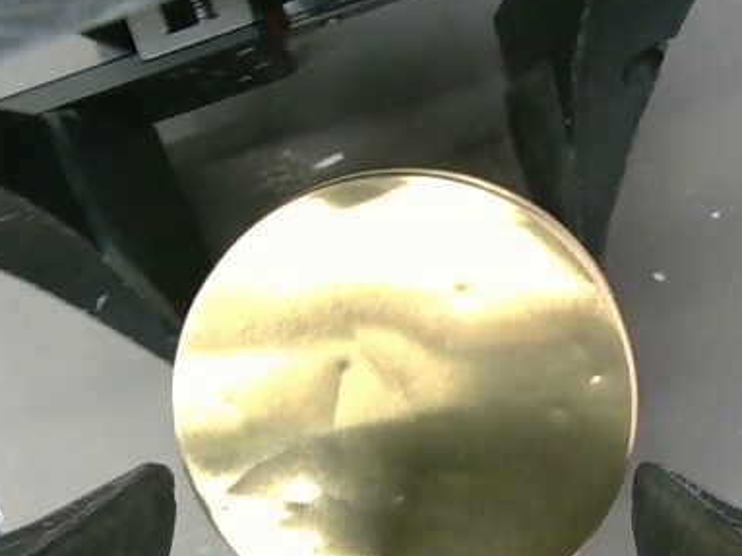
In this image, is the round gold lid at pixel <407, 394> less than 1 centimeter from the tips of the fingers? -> No
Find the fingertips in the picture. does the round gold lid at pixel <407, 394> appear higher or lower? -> Higher
